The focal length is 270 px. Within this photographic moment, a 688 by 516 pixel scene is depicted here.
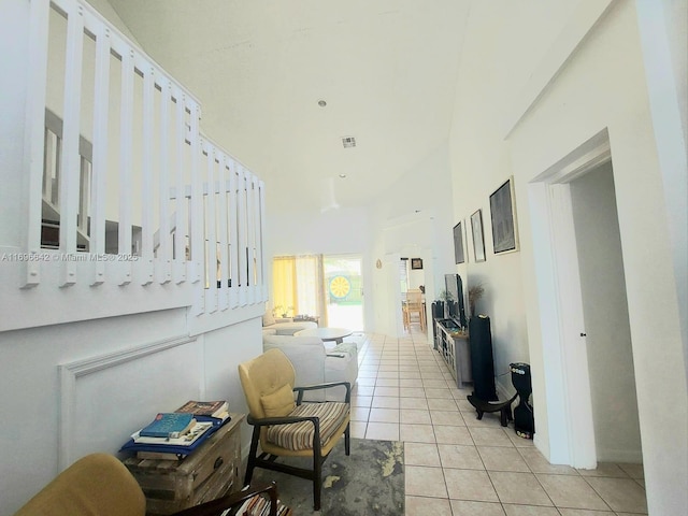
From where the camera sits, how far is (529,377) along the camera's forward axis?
2.29 meters

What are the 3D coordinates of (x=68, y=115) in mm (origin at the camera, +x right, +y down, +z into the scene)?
(-1052, -543, 1031)

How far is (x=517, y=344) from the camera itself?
8.83ft

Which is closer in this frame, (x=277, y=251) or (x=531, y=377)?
(x=531, y=377)

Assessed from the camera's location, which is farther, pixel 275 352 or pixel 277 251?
pixel 277 251

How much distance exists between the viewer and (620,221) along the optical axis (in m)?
1.24

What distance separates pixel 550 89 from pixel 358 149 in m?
3.69

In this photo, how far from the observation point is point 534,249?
203cm

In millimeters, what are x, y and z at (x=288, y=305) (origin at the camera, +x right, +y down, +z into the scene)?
(-1542, 1332, 7527)

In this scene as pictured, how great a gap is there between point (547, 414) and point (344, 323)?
6061mm

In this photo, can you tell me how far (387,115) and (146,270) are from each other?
166 inches

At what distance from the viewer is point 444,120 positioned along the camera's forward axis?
4777 millimetres

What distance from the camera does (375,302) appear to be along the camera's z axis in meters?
7.04

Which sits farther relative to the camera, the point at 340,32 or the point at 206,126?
the point at 206,126

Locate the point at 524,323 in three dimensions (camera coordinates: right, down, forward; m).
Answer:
(1.70, 0.61, 2.55)

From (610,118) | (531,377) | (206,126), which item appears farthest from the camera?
(206,126)

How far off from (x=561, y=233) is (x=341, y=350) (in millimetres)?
2630

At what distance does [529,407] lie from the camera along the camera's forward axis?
235 cm

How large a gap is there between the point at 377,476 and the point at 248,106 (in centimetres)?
467

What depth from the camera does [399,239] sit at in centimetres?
638

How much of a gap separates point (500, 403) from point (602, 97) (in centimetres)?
254

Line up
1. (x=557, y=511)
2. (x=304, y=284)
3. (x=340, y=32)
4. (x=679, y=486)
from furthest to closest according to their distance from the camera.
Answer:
1. (x=304, y=284)
2. (x=340, y=32)
3. (x=557, y=511)
4. (x=679, y=486)

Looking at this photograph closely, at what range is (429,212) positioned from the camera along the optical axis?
5656 millimetres
